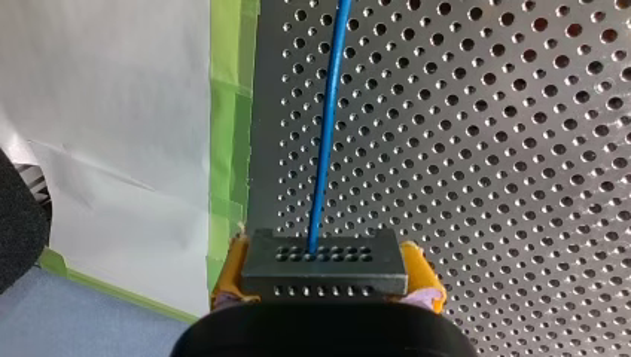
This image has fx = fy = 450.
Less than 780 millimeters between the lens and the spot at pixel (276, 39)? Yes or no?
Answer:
Yes.
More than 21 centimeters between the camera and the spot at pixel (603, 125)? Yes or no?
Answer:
Yes.
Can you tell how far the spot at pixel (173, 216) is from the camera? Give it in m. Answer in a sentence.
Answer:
In camera coordinates, the spot at pixel (173, 216) has a depth of 0.509 meters.
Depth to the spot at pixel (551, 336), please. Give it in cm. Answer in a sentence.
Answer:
Looking through the camera, the spot at pixel (551, 336) is about 41.7 centimeters away.
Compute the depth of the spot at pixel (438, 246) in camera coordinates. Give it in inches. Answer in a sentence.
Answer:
From the lens, the spot at pixel (438, 246) is about 15.8 inches away.
